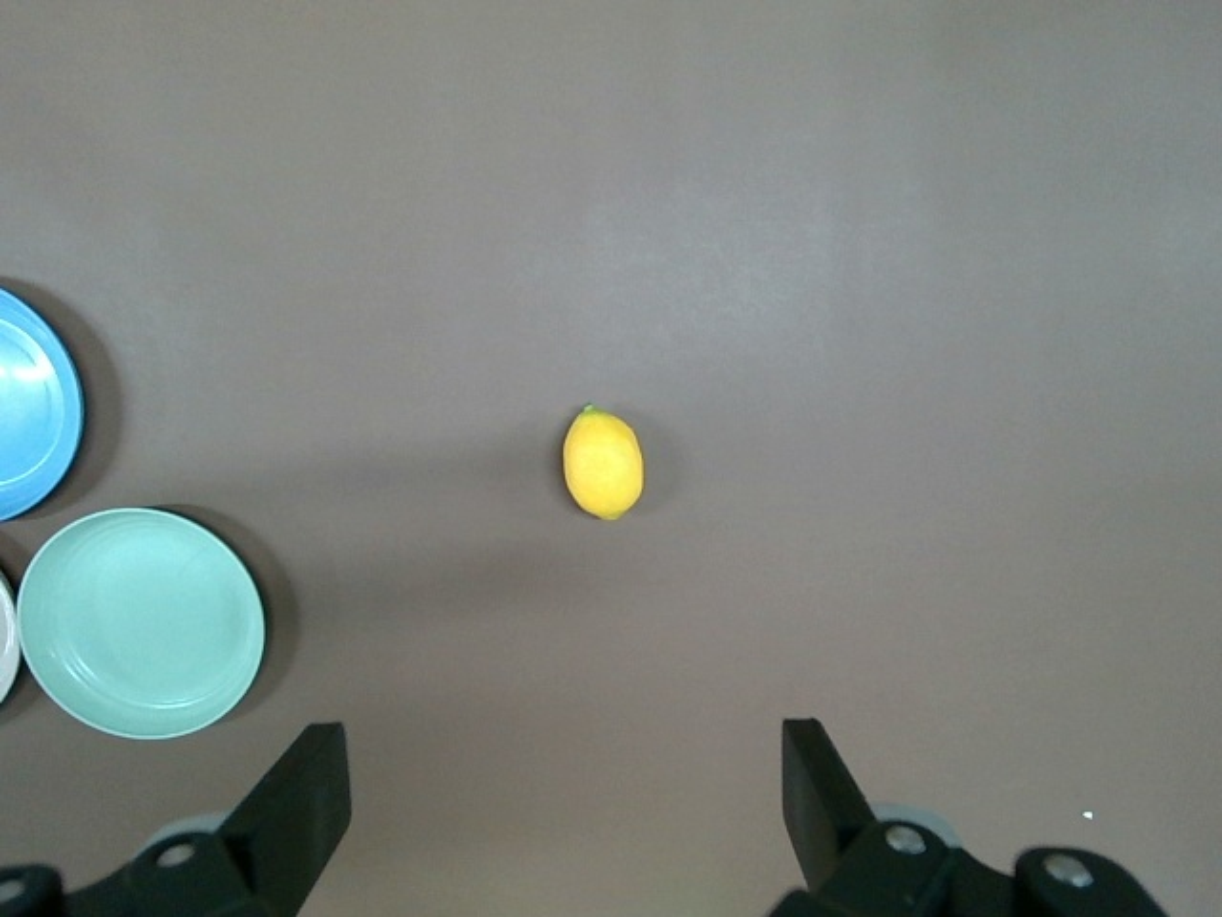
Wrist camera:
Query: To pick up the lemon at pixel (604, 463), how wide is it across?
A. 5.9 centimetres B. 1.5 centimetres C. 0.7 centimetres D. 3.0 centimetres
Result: A
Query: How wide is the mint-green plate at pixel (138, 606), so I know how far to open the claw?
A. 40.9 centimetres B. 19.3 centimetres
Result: B
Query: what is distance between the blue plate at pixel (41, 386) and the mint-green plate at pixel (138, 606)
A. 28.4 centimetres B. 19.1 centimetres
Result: B
